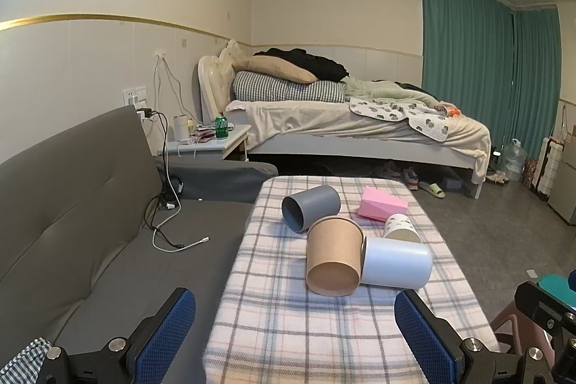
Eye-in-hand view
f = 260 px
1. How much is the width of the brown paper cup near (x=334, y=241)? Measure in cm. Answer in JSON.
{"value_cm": 7.5}
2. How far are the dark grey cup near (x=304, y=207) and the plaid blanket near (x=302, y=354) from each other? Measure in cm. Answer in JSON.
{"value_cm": 25.7}
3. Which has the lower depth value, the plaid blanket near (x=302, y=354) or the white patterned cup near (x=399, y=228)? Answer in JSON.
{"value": "plaid blanket"}
